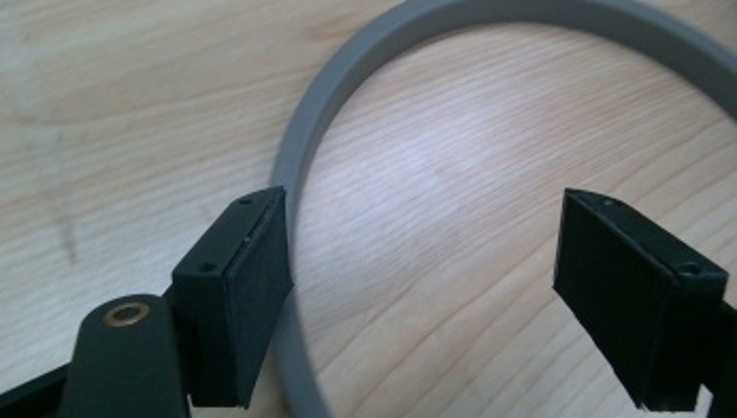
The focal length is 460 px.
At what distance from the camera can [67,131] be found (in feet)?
0.447

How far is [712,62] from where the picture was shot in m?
0.175

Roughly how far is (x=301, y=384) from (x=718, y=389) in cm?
8.7

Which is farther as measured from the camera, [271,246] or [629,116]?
[629,116]

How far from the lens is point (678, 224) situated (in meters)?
0.159

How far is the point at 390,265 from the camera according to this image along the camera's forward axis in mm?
138

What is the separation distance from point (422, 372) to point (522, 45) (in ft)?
0.416

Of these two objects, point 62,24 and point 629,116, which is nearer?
point 62,24

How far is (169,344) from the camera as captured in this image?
62mm

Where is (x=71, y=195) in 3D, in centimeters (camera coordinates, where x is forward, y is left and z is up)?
(13.0, 8.3, 0.4)

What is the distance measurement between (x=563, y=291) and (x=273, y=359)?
0.068m

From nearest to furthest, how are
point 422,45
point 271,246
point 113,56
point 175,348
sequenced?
1. point 175,348
2. point 271,246
3. point 113,56
4. point 422,45

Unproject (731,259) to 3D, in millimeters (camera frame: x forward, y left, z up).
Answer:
(157, -127, -18)

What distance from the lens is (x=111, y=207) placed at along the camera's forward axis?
0.429ft

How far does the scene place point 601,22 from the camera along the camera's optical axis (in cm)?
17.9

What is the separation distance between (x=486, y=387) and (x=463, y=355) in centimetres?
1.1

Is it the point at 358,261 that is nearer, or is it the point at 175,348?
the point at 175,348

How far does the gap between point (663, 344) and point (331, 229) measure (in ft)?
0.296

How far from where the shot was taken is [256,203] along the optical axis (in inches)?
3.63

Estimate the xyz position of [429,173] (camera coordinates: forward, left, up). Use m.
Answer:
(0.150, -0.020, 0.011)

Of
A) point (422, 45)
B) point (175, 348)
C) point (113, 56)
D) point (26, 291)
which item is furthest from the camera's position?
point (422, 45)

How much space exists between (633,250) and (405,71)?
0.109 m

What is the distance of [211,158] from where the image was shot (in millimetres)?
140
